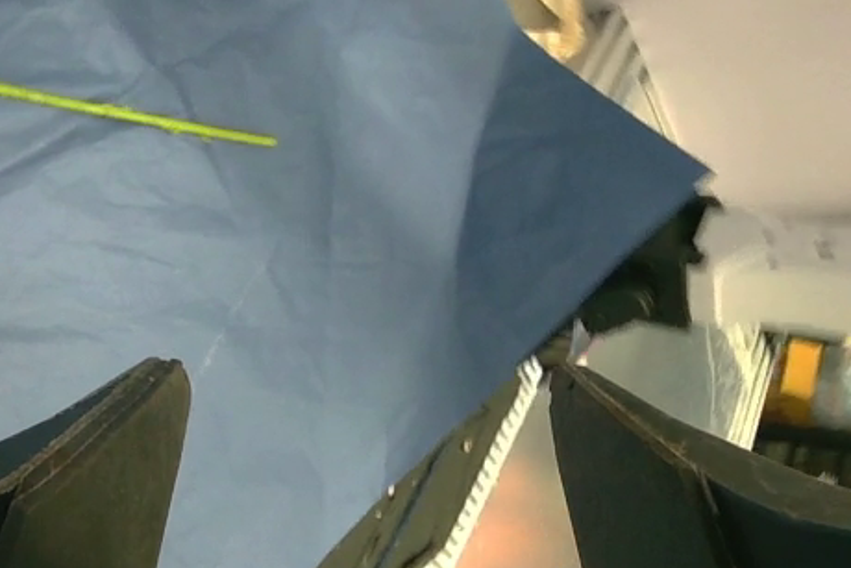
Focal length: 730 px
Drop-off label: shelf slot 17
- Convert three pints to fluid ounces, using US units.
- Three US pints is 48 US fluid ounces.
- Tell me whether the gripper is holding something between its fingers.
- No, nothing is held between the fingers.
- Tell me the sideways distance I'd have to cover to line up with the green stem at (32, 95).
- Just about 143mm to the left.
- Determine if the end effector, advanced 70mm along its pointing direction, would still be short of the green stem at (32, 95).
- Yes.
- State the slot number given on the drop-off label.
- The slot number is 17.
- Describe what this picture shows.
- A thin yellow-green stick lies on a creased blue cloth, with two dark gripper fingers at the bottom and a cluttered work area to the right.
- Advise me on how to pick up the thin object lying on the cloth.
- Pinch it gently across its middle.
